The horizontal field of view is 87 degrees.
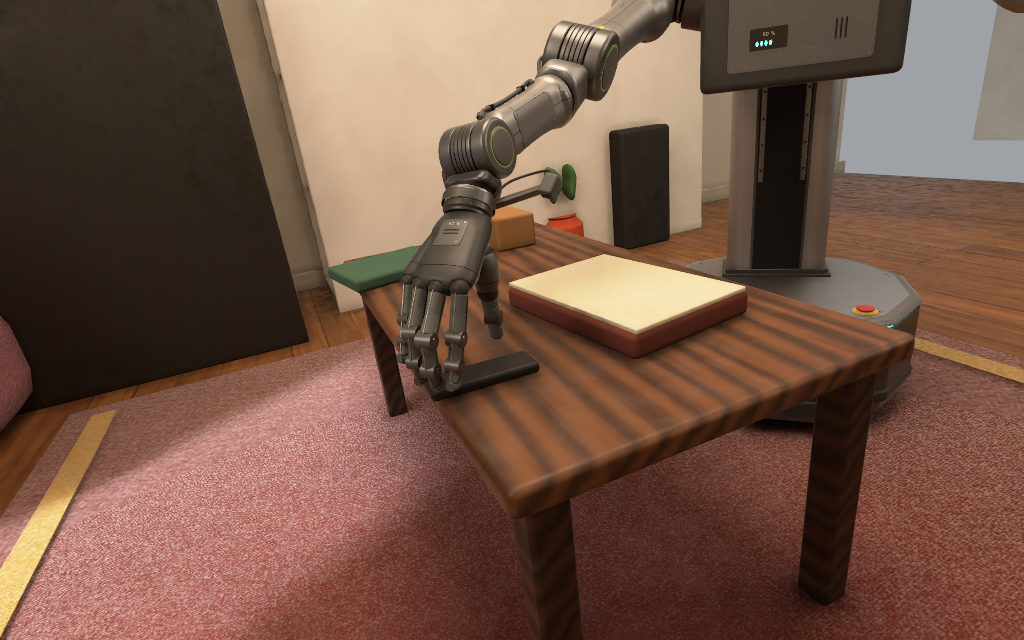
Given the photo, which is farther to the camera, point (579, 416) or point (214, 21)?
point (214, 21)

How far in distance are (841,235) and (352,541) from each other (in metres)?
2.638

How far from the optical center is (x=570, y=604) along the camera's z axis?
57.7 centimetres

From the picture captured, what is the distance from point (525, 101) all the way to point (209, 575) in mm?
1007

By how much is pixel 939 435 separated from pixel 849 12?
872mm

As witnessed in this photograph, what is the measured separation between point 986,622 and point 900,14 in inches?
39.46

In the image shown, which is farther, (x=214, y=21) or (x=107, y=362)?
(x=107, y=362)

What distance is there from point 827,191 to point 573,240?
626 millimetres

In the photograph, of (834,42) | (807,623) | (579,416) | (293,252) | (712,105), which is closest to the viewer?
(579,416)

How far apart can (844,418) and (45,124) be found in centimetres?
215.8

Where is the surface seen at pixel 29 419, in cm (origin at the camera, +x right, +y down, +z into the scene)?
(-157.0, 32.4, 176.4)

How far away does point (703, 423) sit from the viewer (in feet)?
1.787

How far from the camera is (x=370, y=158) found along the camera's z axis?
227.4 cm

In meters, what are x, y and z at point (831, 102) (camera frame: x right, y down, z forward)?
(0.727, -0.495, 1.234)

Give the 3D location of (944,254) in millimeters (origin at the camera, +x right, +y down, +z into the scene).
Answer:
(1779, -269, 2231)

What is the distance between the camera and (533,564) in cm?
54.3

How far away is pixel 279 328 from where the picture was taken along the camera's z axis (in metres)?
2.061

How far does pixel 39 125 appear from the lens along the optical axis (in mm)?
1613

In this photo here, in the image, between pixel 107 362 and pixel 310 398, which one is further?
pixel 107 362

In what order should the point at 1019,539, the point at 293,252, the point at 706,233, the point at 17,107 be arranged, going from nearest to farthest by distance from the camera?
the point at 1019,539, the point at 17,107, the point at 293,252, the point at 706,233

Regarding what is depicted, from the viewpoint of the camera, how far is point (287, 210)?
107.56 inches

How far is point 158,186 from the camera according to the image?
5.827 ft

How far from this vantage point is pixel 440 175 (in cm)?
241.5
